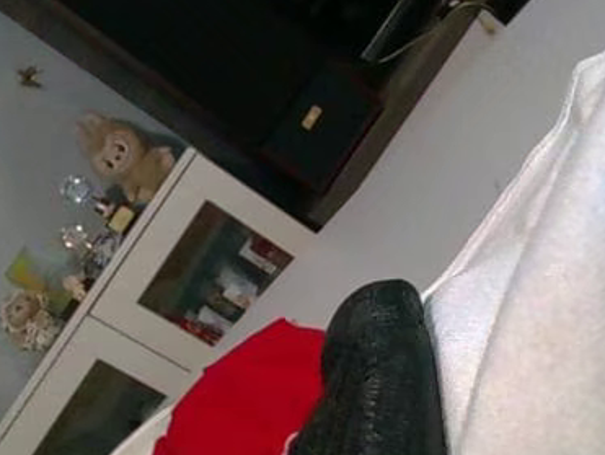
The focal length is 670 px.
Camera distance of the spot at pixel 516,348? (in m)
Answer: 0.060 meters.
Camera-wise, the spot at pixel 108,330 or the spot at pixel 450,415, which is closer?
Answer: The spot at pixel 450,415.
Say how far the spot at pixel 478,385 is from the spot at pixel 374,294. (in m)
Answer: 0.021 meters.
